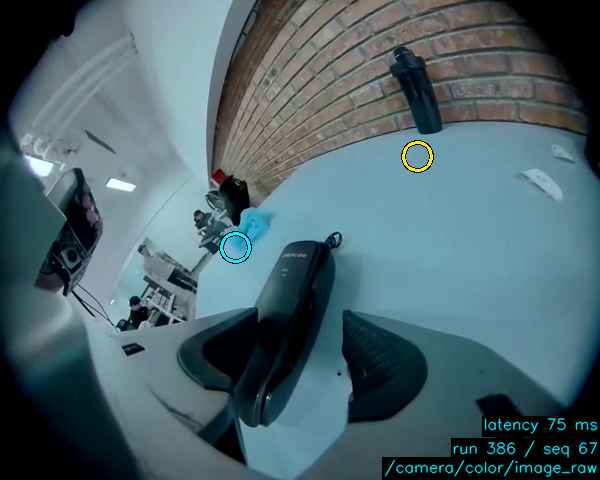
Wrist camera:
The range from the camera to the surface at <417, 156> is 8 in.
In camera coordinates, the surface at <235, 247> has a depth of 15 in.
